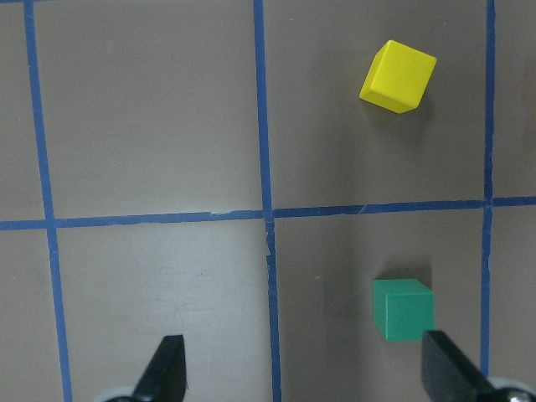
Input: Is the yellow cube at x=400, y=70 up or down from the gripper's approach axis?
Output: Go up.
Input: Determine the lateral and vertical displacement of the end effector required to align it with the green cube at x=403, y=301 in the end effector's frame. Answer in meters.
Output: Go 0.120 meters to the right and 0.065 meters down.
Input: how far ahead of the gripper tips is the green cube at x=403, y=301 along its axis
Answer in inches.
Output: Looks like 8.7 inches.
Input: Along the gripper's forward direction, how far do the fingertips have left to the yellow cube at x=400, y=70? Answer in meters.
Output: About 0.217 meters.
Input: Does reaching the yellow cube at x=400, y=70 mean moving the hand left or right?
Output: Right, that's it.
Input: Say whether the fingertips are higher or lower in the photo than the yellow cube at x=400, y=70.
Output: In the photo, the fingertips appear lower than the yellow cube at x=400, y=70.
